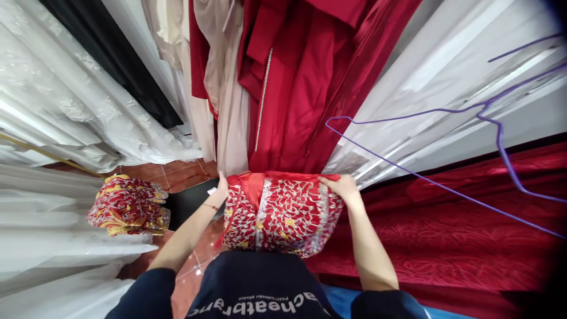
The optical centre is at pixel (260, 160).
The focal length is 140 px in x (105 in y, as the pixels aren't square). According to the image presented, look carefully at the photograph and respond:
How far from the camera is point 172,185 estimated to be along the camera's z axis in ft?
5.260

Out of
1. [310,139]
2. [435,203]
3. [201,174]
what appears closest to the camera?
[435,203]

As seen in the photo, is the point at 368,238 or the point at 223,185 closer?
the point at 368,238

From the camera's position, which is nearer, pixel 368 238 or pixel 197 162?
pixel 368 238

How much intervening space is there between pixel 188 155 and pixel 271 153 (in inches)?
65.09

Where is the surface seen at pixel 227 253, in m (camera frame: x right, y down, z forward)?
(-0.114, 0.435, 0.489)

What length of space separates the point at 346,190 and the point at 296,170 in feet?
1.598

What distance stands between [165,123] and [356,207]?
5.943ft

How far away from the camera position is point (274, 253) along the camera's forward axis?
555mm

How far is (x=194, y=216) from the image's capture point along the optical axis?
0.376 m

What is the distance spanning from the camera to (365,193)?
667 mm

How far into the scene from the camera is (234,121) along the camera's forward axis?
24.92 inches

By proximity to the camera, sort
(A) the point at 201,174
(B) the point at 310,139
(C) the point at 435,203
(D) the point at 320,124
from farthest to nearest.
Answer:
(A) the point at 201,174
(B) the point at 310,139
(D) the point at 320,124
(C) the point at 435,203

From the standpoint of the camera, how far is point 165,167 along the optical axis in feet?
6.261

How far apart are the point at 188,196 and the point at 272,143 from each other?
85.1 cm

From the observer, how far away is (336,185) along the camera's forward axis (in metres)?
0.355

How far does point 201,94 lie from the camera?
2.127 feet

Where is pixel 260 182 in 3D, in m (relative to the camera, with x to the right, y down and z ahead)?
(0.001, 0.113, 0.533)

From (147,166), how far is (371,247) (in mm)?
2382

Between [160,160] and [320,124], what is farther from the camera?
[160,160]

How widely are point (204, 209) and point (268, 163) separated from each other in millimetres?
485

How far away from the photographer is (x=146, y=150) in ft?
5.309

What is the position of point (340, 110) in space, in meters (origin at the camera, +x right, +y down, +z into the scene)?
(0.290, -0.235, 0.503)
